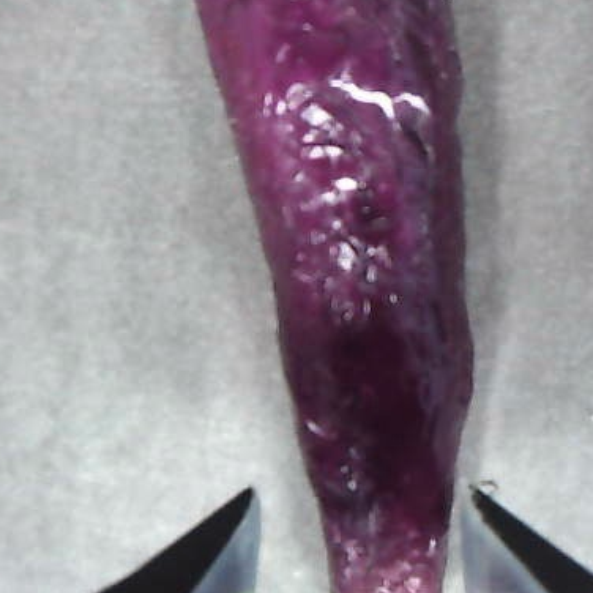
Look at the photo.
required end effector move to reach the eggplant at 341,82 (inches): left 0, then up 3, then back 0
